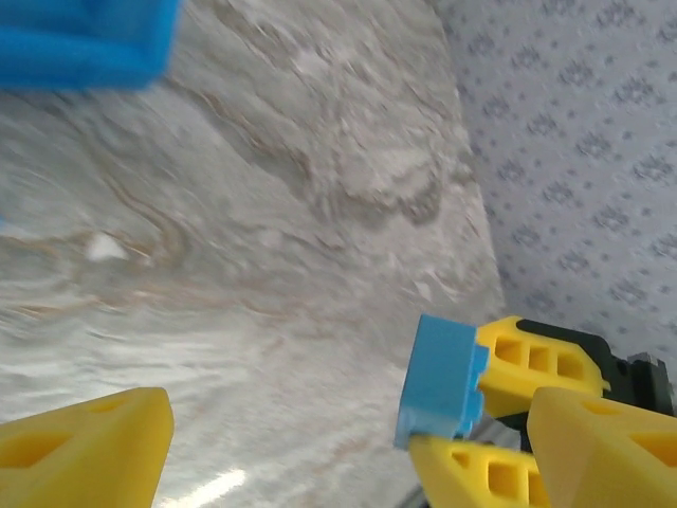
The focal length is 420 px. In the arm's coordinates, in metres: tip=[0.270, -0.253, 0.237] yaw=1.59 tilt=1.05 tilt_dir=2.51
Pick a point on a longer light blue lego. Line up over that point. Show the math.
Longer light blue lego: pixel (440, 401)
Where the gripper would land: (77, 397)
Offset right in the image: about 0.043 m
Offset up in the image: about 0.001 m
Image right, in the arm's axes = (cos(yaw), sin(yaw)) = (cos(1.59), sin(1.59)) = (-0.019, 1.000)
Image up, in the arm's axes = (-sin(yaw), cos(yaw)) = (-1.000, -0.019)
Move = offset right * image right + offset up * image up = 0.043 * (-0.019, 1.000) + 0.001 * (-1.000, -0.019) = (-0.002, 0.043) m
Goal = tip + move = (0.270, -0.253) + (-0.002, 0.043) = (0.268, -0.210) m
Distance to move = sqrt((-0.002)^2 + 0.043^2) = 0.043 m
Lined up to begin with (within 0.02 m)? 0.043 >= 0.02, so no
